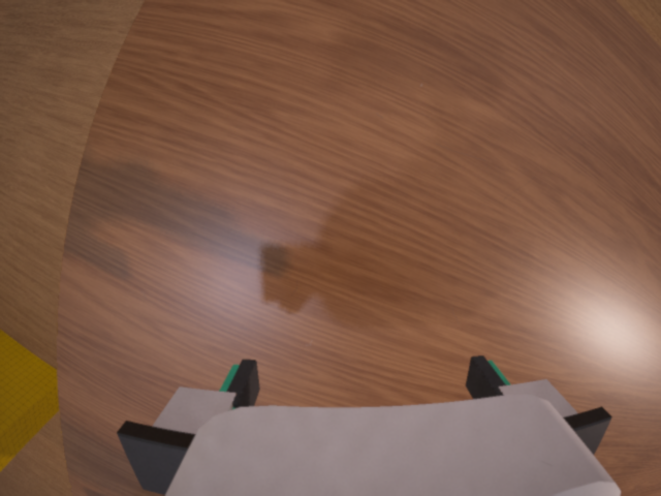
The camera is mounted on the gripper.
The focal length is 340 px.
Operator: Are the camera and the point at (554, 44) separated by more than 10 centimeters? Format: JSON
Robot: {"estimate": true}
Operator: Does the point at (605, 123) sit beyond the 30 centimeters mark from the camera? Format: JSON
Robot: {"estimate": false}
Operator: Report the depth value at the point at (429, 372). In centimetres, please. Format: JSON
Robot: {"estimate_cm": 15.8}
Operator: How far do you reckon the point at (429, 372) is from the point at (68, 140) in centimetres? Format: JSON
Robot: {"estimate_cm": 124.6}
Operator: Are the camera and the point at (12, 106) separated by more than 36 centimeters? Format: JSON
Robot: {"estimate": true}
